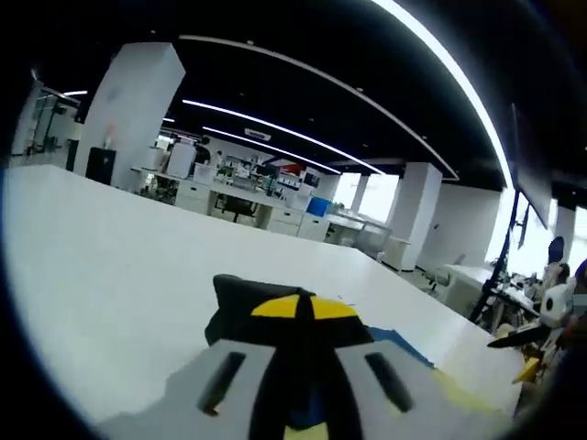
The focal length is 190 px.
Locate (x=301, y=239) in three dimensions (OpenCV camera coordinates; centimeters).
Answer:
(-0.3, 12.7, 103.5)

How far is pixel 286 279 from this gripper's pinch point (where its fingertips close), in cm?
42.1

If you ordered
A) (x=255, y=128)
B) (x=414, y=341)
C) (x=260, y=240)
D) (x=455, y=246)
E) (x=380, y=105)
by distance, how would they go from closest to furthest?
1. (x=414, y=341)
2. (x=260, y=240)
3. (x=380, y=105)
4. (x=455, y=246)
5. (x=255, y=128)

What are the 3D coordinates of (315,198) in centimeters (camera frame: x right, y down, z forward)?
(19.8, -24.8, 272.6)

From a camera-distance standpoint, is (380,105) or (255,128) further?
(255,128)

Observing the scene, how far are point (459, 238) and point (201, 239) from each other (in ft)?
17.258

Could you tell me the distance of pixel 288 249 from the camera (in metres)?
0.791

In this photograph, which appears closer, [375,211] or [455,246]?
[455,246]

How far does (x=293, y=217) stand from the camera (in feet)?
8.023

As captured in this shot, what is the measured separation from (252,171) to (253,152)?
2.974ft

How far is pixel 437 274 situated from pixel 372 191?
12.652ft

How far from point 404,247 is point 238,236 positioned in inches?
146.09

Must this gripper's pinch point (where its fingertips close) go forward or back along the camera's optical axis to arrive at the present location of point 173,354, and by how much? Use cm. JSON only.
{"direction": "forward", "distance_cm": 3.7}

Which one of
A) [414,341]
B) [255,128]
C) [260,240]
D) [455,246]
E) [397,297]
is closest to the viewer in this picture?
[414,341]

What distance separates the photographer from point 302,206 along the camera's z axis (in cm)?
261.3

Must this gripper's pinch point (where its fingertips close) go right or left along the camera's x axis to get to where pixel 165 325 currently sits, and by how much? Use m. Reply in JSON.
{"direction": "left", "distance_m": 0.203}

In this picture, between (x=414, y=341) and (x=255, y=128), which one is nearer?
(x=414, y=341)

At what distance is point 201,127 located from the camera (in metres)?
5.006

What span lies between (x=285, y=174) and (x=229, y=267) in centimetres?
482.9

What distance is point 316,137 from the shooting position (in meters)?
5.040

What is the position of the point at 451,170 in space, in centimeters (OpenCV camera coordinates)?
(363.7, -109.3, 356.2)

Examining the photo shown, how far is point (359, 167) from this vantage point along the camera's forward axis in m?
5.623

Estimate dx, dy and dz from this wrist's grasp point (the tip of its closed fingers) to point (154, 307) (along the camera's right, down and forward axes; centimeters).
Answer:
(-24.1, 10.1, 9.8)

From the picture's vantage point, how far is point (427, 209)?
386.8cm

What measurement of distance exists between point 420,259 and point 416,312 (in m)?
4.993

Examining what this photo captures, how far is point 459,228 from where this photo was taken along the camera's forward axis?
368.5 cm

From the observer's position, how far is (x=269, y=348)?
0.060 meters
